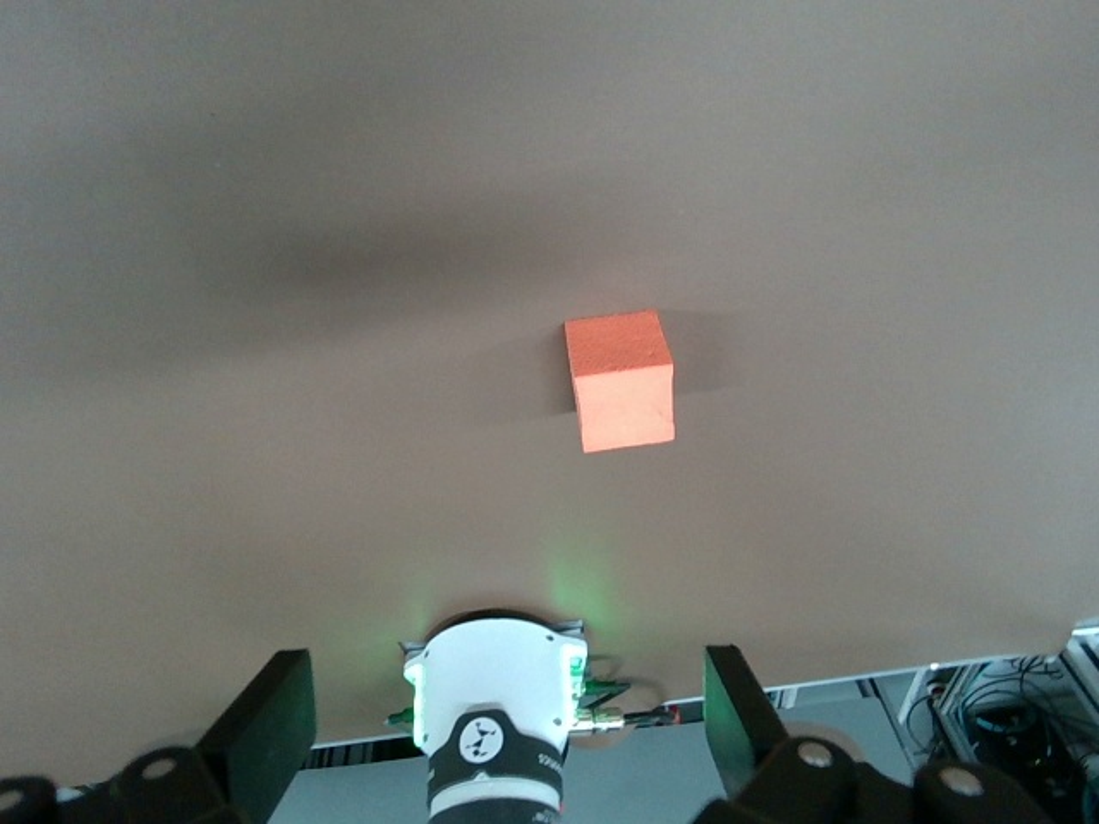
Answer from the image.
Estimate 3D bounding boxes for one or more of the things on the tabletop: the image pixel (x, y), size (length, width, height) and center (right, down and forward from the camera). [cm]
1. orange cube: [620, 364]; [6.3, 5.9, 5.7]; [4.4, -2.2, 42.8] cm

